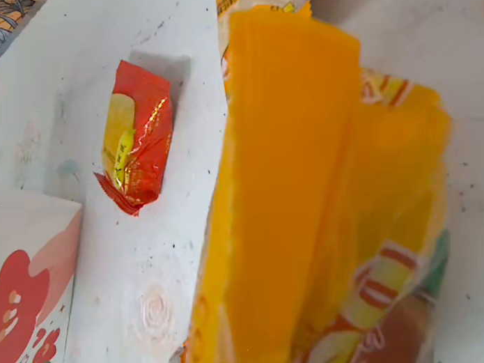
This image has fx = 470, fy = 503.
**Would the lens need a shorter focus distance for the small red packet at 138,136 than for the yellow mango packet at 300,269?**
no

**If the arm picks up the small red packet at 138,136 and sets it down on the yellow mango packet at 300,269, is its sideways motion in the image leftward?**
no

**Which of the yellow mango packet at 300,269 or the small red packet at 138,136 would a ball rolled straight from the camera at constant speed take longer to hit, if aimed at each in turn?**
the small red packet

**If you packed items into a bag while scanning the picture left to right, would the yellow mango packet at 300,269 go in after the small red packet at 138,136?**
yes

